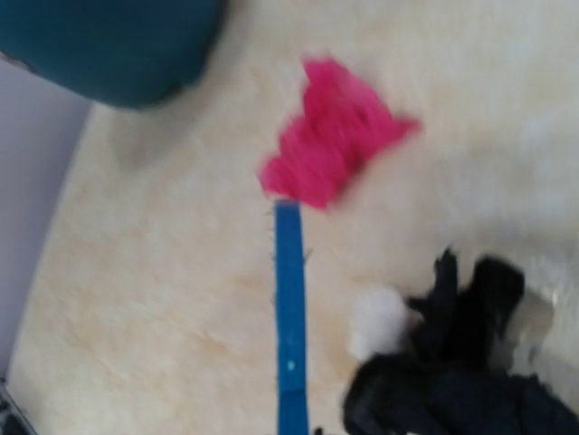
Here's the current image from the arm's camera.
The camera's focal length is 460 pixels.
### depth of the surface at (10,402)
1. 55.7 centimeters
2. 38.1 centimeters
1

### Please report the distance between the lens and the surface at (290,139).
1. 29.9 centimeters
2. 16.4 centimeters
1

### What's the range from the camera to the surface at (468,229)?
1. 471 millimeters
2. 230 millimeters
2

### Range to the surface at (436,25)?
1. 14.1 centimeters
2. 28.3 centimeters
2

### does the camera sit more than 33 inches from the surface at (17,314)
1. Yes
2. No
2

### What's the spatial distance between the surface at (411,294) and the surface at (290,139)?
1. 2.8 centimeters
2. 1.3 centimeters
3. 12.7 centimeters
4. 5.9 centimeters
3

